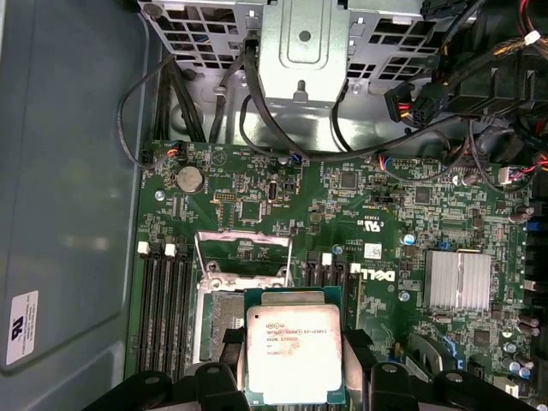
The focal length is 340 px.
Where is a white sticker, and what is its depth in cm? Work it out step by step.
Location: (21, 336)
Edge pixels: (19, 359), (25, 293)
Span in the image = √((25 − 19)² + (359 − 293)²) = 66 px
Real span ≈ 3.1 cm
Distance from the camera = focal length × real span / span in the image = 340 × 3.1 / 66 = 16.0 cm
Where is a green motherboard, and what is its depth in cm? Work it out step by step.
Location: (348, 218)
Edge pixels: (135, 261), (523, 264)
Span in the image = √((523 − 135)² + (264 − 261)²) = 388 px
Real span ≈ 29.9 cm
Distance from the camera = focal length × real span / span in the image = 340 × 29.9 / 388 = 26.2 cm
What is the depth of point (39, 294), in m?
0.163
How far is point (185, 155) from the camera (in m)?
0.266
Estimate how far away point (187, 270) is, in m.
0.261
